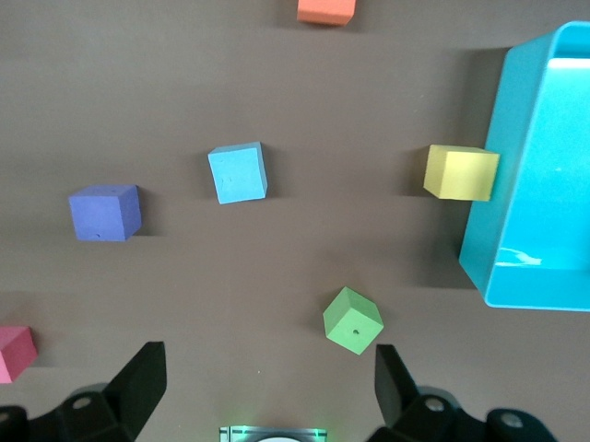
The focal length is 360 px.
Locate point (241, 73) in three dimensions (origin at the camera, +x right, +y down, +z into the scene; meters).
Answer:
(-0.071, -0.189, 0.449)

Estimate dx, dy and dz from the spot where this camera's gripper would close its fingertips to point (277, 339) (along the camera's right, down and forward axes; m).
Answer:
(-0.022, 0.132, 0.421)

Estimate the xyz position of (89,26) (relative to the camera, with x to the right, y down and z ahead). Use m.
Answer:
(-0.252, -0.239, 0.429)

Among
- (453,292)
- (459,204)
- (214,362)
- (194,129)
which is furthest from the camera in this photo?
(214,362)

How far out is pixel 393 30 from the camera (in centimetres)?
43.5

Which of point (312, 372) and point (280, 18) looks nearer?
point (280, 18)

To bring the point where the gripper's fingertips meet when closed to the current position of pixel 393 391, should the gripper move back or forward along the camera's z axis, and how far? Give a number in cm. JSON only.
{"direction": "back", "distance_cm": 4.5}

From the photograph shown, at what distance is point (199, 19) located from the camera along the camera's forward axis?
0.428 metres

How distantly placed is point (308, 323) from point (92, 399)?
48.7 centimetres

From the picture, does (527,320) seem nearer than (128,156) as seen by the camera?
No

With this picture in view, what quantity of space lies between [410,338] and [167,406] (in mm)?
443

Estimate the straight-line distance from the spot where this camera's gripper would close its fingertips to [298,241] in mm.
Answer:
365

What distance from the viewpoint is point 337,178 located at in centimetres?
49.6

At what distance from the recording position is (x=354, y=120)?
0.470 m

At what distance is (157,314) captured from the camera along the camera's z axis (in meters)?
0.566

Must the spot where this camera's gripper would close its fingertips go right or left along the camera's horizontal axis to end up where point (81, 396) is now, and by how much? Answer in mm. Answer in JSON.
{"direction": "left", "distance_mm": 56}

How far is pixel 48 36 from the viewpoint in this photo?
1.418 ft

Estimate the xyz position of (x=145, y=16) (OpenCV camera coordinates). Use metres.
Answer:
(-0.184, -0.249, 0.426)

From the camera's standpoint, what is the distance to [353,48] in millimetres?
441

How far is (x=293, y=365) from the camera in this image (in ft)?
1.976

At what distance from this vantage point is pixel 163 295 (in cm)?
55.4

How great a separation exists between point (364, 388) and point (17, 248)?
0.597 m

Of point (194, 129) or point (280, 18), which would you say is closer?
point (280, 18)

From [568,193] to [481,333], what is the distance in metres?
0.253

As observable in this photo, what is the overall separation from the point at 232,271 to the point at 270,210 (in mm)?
114

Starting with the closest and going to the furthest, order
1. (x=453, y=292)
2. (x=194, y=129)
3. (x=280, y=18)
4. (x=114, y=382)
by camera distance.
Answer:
(x=114, y=382), (x=280, y=18), (x=194, y=129), (x=453, y=292)

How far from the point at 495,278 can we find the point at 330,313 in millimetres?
243
